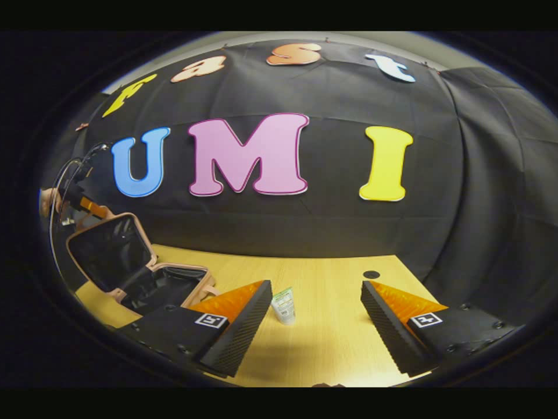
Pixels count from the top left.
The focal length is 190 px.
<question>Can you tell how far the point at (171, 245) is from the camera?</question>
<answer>73.1 cm.</answer>
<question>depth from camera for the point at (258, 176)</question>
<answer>54.2 cm.</answer>
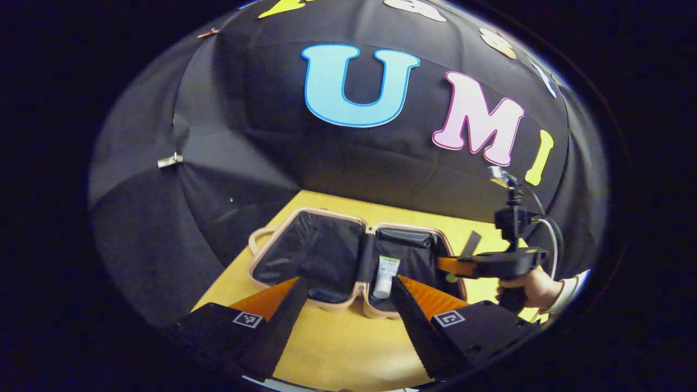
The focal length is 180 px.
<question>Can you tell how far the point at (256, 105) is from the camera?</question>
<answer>43.3 cm.</answer>
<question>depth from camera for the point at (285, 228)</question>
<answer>45.0 cm.</answer>
